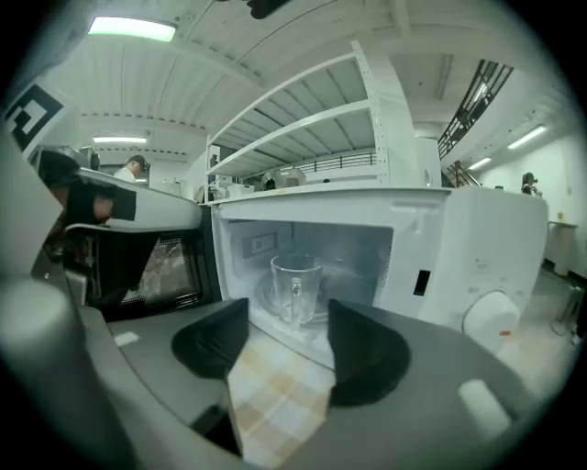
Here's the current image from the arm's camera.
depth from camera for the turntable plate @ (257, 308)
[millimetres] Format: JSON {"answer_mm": 250}
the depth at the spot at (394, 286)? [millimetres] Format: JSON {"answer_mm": 99}
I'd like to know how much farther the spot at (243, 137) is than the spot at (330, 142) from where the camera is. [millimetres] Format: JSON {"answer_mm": 522}
